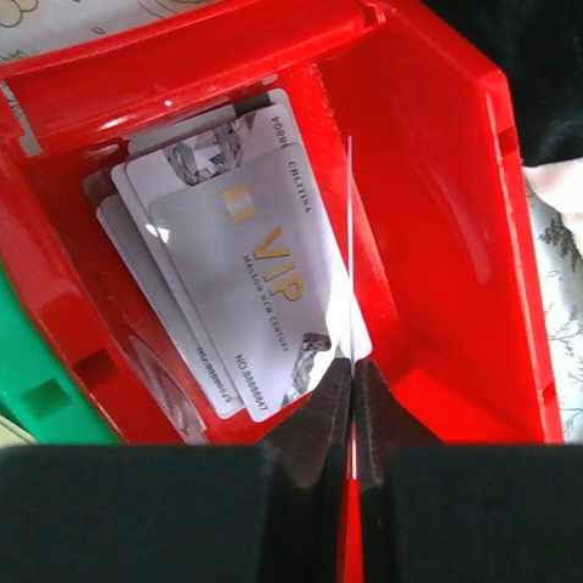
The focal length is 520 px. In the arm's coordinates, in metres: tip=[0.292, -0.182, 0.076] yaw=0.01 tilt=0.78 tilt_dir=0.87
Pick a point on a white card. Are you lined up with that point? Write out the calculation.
White card: pixel (244, 227)
Spot straight below the gripper: (286, 316)
Offset right in the image ~ -0.014 m
Offset up in the image ~ 0.032 m
Image right, in the arm's axes = (cos(yaw), sin(yaw)) = (cos(0.01), sin(0.01)) = (1.000, 0.010)
Image up, in the arm's axes = (-sin(yaw), cos(yaw)) = (-0.010, 1.000)
Move = offset right * image right + offset up * image up = -0.014 * (1.000, 0.010) + 0.032 * (-0.010, 1.000) = (-0.014, 0.032) m
Goal = tip + move = (0.292, -0.182) + (-0.014, 0.032) = (0.278, -0.150) m
Length of the move = sqrt((-0.014)**2 + 0.032**2) = 0.035 m
Lined up (within 0.02 m)? 0.035 >= 0.02, so no
